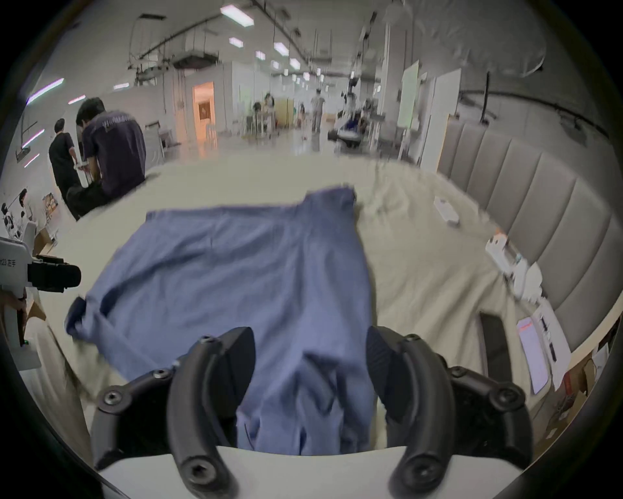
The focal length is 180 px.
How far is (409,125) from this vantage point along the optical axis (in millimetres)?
2870

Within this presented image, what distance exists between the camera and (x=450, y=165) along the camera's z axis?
0.73 metres

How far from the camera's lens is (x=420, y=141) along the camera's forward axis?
2.71 m

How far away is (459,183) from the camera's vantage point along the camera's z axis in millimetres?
680

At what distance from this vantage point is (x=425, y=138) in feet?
8.21
